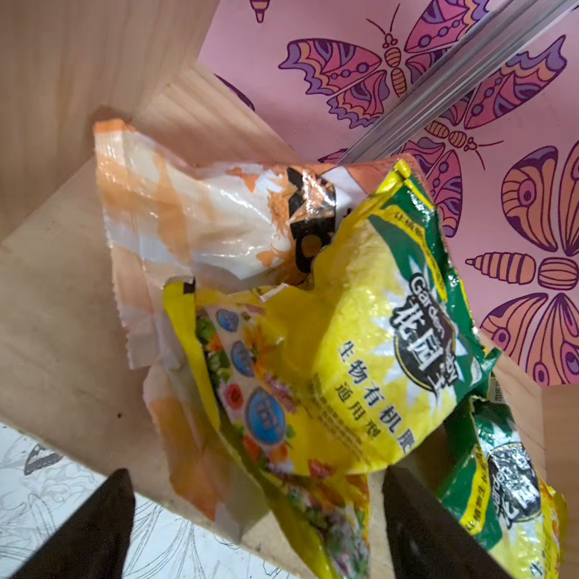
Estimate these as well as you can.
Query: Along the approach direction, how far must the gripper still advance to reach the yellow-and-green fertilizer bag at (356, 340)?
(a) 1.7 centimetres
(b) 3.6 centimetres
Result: b
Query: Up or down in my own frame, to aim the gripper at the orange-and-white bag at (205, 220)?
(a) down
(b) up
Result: b
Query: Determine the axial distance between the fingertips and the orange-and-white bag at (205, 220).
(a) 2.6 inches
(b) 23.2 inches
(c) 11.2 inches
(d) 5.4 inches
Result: a
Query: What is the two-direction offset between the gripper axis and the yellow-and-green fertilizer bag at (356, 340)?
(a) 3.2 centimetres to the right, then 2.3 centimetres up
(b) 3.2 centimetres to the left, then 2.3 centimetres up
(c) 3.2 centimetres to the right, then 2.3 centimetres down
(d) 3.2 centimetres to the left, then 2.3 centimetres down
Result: a
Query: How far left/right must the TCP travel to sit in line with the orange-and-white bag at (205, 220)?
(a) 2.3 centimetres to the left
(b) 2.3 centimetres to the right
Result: a
